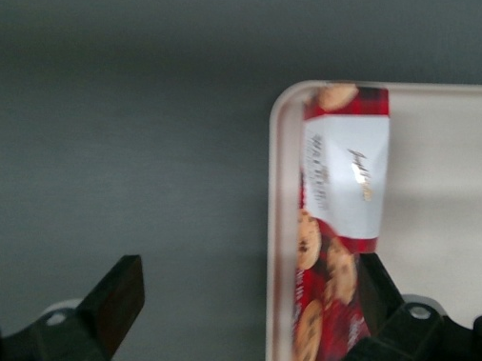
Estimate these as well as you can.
Prompt: What's the straight-line gap from fingertip to the tray at pixel x=282, y=218 (centimetres)?
Response: 14.0

Prompt: How much left-right adjustment before the fingers are lined up with the red cookie box at pixel x=344, y=180 (centimetres)?
Response: 5.1 right

Prompt: How much more forward travel do the fingers need to be level with the red cookie box at pixel x=344, y=180 (centimetres)?
Response: 4.8

